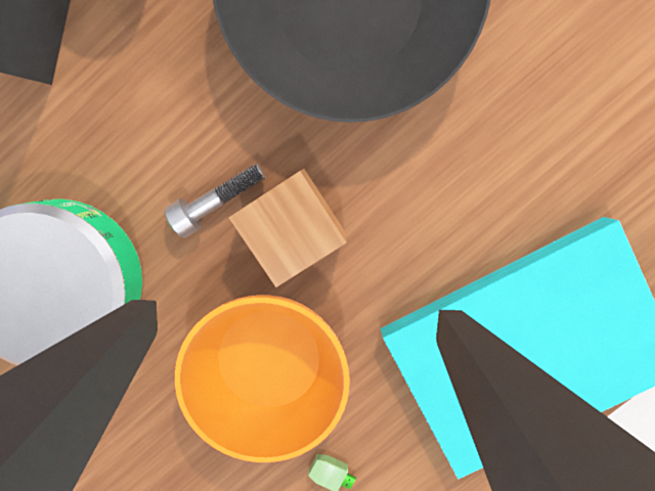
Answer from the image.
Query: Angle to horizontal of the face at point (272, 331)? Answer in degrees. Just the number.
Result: 0
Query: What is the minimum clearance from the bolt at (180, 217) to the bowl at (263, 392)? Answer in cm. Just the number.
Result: 4
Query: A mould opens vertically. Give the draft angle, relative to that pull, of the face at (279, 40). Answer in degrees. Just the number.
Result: 50
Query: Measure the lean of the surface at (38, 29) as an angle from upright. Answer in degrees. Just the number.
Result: 0
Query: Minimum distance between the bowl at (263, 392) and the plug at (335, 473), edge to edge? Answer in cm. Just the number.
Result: 3
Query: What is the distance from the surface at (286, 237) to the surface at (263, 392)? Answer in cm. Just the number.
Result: 10
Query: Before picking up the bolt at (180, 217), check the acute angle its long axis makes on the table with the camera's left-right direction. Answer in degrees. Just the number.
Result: 31
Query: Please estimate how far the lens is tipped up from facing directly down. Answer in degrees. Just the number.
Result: 10
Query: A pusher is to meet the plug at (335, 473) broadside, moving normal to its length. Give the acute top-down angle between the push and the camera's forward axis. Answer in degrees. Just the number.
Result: 26
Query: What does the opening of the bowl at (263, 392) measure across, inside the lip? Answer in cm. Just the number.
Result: 8
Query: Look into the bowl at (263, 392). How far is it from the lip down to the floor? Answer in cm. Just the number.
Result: 3
